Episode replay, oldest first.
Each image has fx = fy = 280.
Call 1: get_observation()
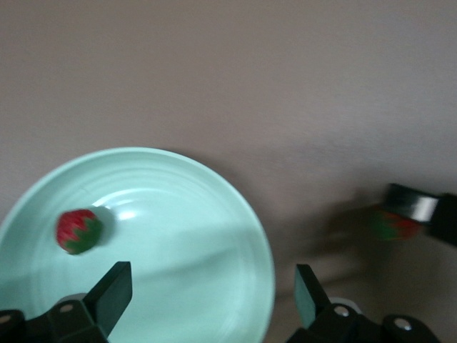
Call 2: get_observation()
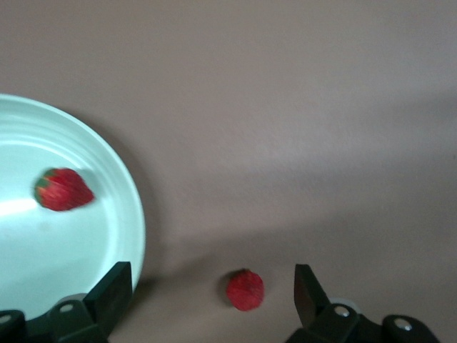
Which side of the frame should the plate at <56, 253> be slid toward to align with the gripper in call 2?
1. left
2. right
2.
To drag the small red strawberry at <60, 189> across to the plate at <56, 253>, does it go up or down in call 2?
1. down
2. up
1.
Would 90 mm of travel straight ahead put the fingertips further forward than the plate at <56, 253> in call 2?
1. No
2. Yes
2.
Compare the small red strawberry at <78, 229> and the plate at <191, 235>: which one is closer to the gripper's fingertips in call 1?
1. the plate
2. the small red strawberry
1.
